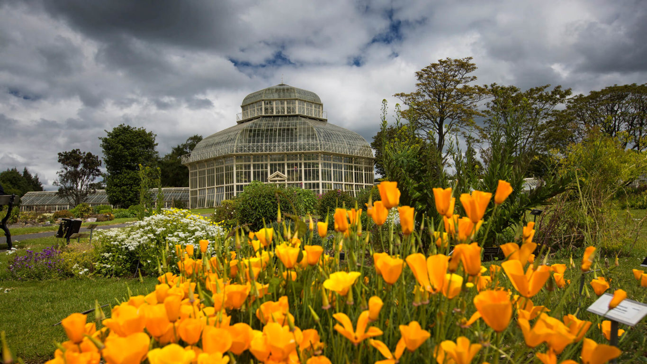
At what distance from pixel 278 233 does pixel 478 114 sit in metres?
22.6

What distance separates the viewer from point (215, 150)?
27.4 meters

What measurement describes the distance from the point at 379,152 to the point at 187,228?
24.7 meters

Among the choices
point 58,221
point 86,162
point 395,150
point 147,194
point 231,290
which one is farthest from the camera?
point 86,162

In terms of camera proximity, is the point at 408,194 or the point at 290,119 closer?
the point at 408,194

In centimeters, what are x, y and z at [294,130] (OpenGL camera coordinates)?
(-219, 387, -2678)

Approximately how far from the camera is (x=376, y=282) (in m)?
1.22

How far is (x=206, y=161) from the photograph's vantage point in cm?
2884

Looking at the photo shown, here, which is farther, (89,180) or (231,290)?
(89,180)

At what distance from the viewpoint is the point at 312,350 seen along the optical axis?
92 centimetres

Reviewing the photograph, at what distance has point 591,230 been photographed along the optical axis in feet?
17.5

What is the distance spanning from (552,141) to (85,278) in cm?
2710

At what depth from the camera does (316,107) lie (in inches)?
1225

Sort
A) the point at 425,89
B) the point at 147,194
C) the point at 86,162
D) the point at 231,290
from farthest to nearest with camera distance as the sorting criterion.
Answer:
1. the point at 86,162
2. the point at 425,89
3. the point at 147,194
4. the point at 231,290

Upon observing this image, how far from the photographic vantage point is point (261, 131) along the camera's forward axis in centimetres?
2681

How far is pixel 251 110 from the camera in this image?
99.7 ft

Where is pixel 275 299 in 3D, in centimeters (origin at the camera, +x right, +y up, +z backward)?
(-15, -38, -116)

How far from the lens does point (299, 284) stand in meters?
1.17

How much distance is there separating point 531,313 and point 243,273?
890 millimetres

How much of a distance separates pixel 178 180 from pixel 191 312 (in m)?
44.2

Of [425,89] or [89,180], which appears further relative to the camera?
[89,180]

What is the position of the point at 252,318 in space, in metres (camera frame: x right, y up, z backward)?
(-0.21, -0.41, -1.07)

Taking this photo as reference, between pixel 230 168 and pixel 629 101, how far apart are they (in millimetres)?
28263
